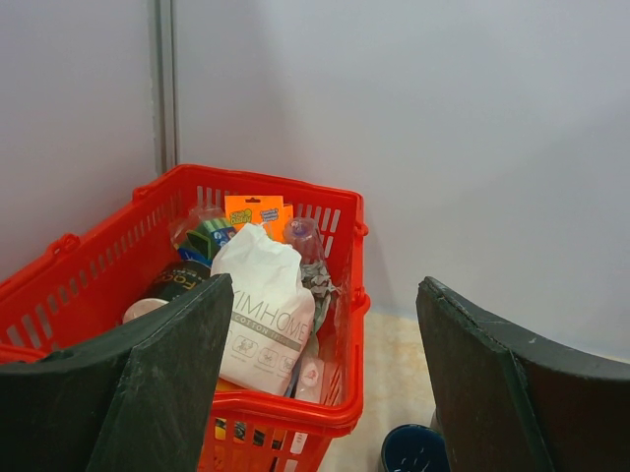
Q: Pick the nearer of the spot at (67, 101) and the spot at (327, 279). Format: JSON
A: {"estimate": "spot at (67, 101)"}
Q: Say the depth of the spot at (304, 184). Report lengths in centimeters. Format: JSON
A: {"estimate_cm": 64.9}
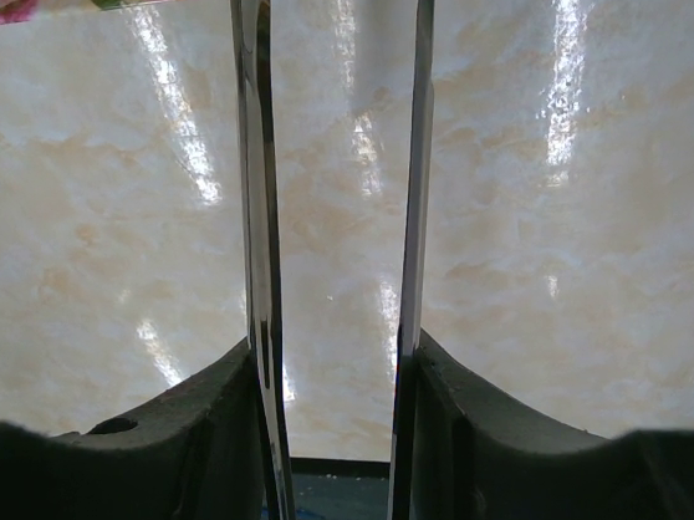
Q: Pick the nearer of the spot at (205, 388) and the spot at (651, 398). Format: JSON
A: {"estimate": "spot at (205, 388)"}
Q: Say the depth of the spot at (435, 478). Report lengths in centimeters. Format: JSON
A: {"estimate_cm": 8.6}
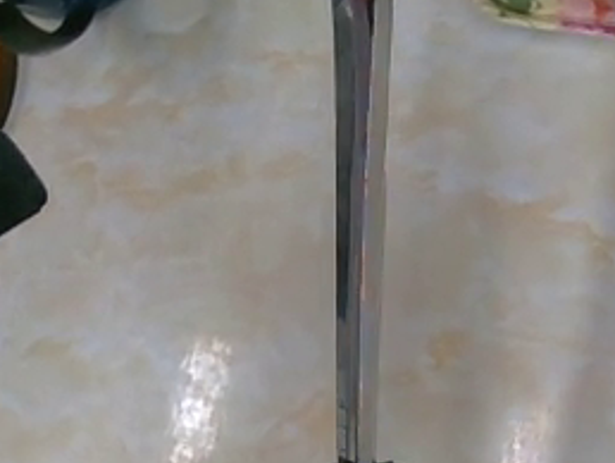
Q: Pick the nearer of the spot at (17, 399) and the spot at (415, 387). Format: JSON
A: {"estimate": "spot at (415, 387)"}
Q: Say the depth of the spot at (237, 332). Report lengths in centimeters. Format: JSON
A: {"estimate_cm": 33.9}
